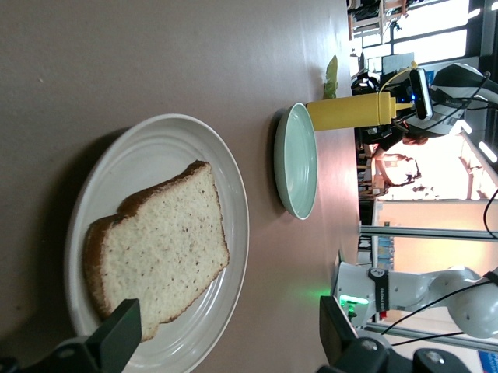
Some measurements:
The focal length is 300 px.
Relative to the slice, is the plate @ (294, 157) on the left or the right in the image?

right

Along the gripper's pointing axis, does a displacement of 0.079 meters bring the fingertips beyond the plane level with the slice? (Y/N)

Y

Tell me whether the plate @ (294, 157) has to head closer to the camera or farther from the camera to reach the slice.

closer

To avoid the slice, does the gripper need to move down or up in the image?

down

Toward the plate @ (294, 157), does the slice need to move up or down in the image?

up

